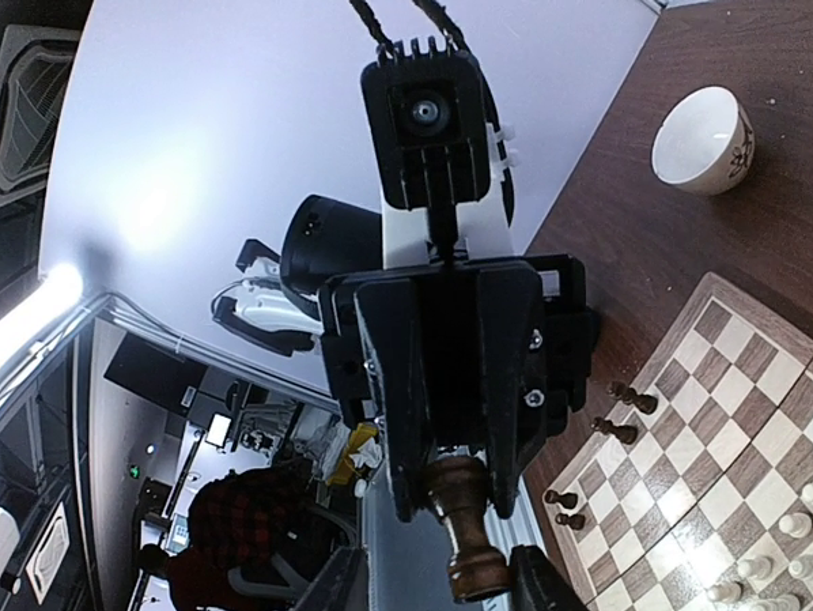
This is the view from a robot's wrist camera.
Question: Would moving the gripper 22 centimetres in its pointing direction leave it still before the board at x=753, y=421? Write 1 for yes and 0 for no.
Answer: 0

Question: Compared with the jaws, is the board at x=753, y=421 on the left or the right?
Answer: right

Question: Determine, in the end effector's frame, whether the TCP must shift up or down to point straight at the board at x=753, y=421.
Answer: down

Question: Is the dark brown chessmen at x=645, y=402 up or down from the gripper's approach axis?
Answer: down

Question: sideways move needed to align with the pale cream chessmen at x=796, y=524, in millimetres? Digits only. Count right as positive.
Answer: +222

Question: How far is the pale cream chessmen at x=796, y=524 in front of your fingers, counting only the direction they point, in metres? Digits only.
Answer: 0.073

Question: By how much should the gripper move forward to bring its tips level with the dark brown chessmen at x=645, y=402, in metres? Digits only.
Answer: 0.246

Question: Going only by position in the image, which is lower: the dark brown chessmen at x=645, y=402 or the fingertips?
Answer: the fingertips

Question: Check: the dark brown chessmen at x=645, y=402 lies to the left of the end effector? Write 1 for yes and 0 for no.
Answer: 0

